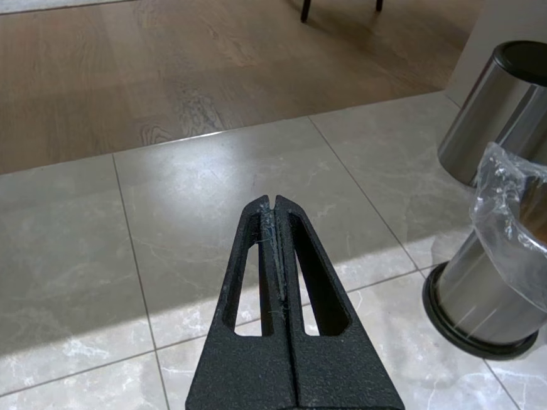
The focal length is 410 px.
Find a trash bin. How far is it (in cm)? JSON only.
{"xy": [534, 74], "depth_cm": 88.8}
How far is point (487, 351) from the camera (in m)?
0.794
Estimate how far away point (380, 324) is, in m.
0.843
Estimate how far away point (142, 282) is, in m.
0.896
